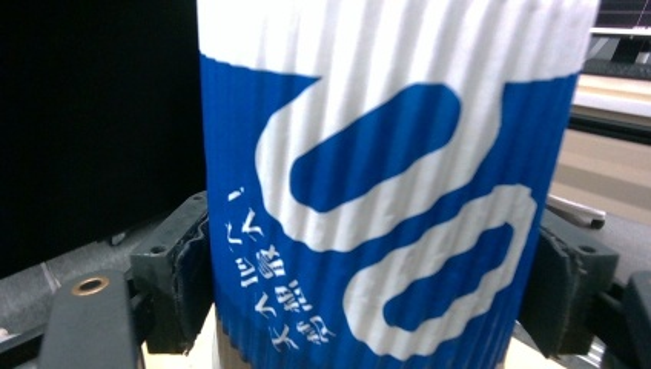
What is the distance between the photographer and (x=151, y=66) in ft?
4.07

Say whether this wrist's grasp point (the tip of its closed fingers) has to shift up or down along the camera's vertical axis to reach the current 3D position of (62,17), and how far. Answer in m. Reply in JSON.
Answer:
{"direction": "up", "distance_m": 0.503}

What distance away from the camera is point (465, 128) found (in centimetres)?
4.3

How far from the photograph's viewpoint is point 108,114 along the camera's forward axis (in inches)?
47.81

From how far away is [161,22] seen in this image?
1.19m

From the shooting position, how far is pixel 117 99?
1210 mm

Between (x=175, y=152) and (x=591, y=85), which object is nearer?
(x=591, y=85)

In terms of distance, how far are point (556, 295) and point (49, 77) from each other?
4.522 feet

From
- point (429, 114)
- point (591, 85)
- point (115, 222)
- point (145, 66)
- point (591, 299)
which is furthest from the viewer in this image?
point (115, 222)

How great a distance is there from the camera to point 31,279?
1353mm

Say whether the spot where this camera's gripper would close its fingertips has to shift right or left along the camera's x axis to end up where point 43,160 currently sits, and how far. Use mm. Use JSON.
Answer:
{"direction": "left", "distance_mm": 974}

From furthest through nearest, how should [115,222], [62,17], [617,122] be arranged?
1. [115,222]
2. [62,17]
3. [617,122]

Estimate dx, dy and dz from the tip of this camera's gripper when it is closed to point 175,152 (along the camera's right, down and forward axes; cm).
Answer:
(-67.6, -14.6, 137.7)

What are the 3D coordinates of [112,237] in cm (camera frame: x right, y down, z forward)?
(-99.6, 25.1, 155.7)

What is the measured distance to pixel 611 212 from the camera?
115.6 centimetres

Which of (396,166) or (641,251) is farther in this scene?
(641,251)

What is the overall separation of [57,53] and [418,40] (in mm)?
1348

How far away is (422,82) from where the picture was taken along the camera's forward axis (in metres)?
0.04

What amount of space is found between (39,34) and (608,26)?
6.565 ft

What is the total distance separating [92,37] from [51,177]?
514 mm

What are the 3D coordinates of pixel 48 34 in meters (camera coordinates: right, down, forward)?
(-0.823, -0.445, 0.987)

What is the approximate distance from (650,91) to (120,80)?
68.66 inches

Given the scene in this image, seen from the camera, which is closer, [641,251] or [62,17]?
[62,17]

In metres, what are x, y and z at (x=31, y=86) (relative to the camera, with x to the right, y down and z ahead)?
(-0.903, -0.299, 1.020)

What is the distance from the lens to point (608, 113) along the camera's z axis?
41.18 inches

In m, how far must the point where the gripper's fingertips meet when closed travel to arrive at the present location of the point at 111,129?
1.41

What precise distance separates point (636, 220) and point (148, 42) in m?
1.80
